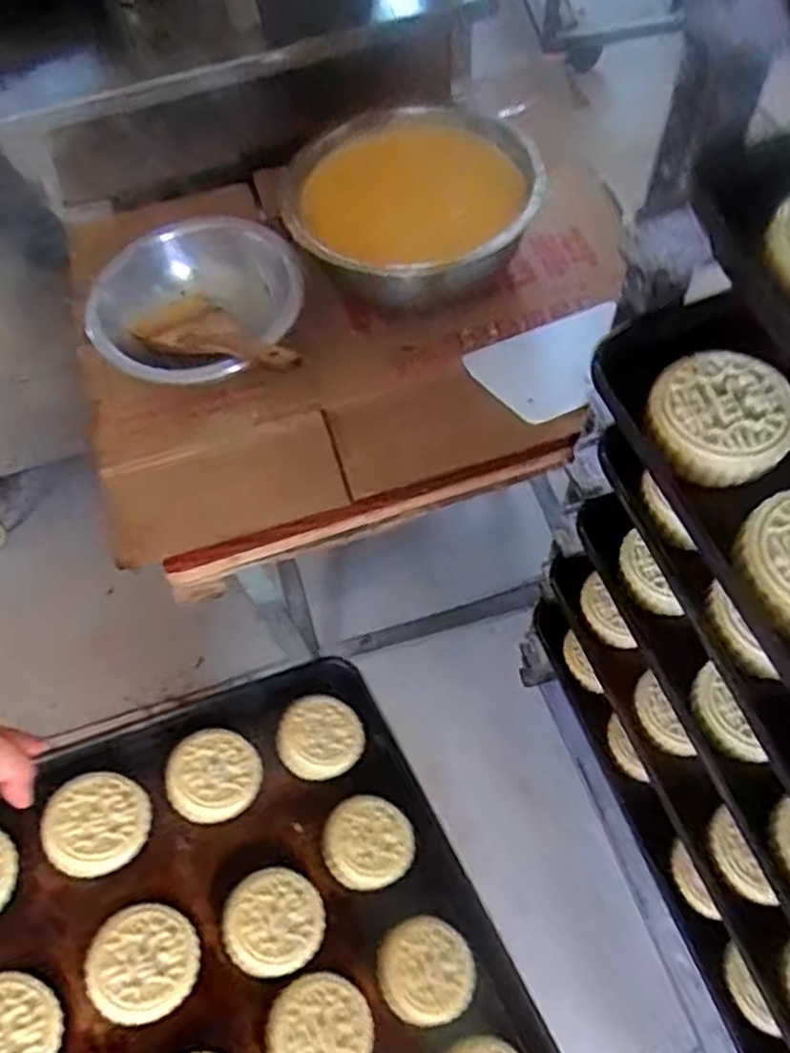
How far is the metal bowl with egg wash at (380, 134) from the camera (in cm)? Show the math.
Opposite edges: (280, 203), (541, 203)
True size ≈ 23.8 cm
Apparent size = 541 - 280 = 261 px
Focal length ≈ 750 px
Distance from the camera = focal length * true size / apparent size = 750 * 23.8 / 261 = 68.4 cm
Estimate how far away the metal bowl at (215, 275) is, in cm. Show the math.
Opposite edges: (85, 305), (304, 305)
True size ≈ 19.5 cm
Apparent size = 304 - 85 = 219 px
Distance from the camera = focal length * true size / apparent size = 750 * 19.5 / 219 = 66.8 cm
